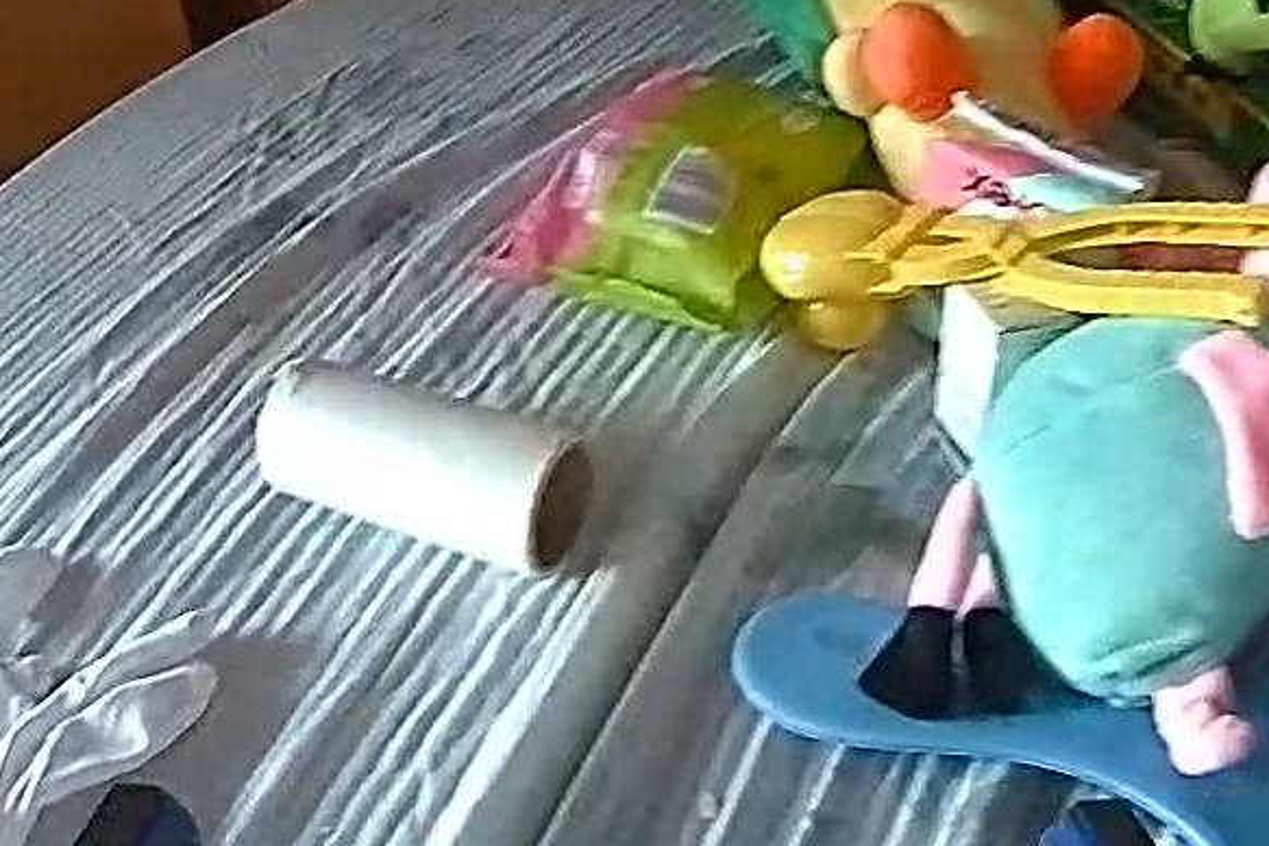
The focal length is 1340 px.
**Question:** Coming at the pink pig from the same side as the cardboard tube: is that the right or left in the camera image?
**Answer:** left

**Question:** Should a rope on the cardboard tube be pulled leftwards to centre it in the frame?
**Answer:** no

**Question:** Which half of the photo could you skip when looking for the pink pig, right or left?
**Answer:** left

